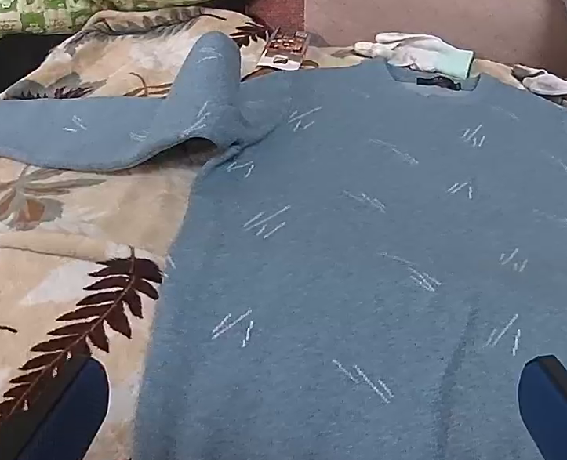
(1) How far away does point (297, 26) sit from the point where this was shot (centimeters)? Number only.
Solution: 69.5
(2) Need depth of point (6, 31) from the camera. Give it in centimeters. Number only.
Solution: 57.6
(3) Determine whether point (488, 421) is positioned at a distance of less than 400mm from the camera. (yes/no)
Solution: Yes
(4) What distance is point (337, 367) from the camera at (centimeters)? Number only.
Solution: 30.9
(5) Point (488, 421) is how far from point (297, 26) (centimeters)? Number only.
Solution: 62.1
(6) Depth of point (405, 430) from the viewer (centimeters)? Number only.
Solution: 27.4
